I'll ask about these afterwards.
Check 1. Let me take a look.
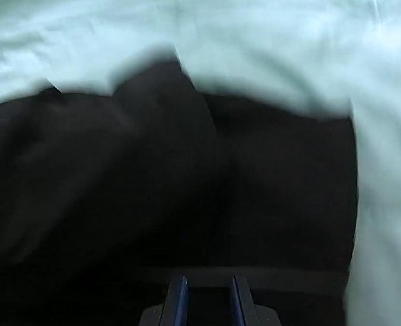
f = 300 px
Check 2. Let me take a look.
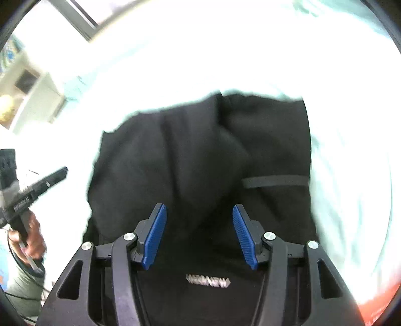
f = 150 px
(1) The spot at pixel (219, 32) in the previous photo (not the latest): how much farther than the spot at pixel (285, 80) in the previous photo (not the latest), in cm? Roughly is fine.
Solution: 5 centimeters
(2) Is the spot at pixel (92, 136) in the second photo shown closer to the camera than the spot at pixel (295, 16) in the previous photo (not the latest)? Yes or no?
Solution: No
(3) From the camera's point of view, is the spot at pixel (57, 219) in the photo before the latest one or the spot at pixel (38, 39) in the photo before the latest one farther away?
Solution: The spot at pixel (38, 39) in the photo before the latest one
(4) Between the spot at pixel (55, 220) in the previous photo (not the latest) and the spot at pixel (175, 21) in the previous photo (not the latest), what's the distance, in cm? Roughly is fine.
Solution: 32 centimeters
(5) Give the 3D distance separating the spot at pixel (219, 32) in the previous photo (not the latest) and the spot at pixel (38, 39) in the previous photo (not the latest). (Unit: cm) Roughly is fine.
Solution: 31 centimeters
